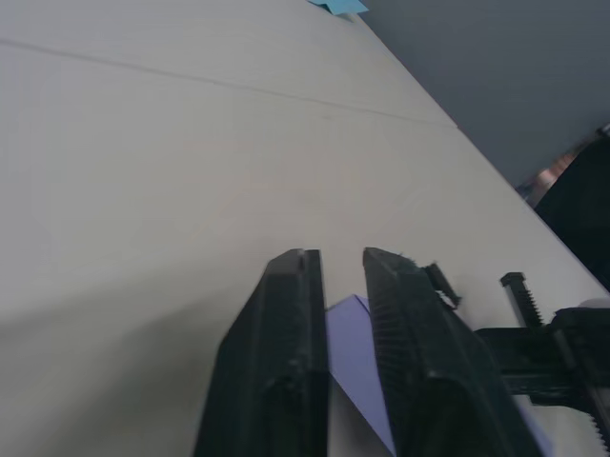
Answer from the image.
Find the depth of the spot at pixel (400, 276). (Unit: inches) Roughly 2.9 in
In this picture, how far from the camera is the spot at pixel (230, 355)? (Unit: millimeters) Roughly 64 mm
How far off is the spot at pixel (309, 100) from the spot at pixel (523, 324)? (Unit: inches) Roughly 9.7 in
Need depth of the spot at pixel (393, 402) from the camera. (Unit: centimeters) Roughly 6.8 cm
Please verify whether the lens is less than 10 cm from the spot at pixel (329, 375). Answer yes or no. Yes
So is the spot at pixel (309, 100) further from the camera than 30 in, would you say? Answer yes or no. No
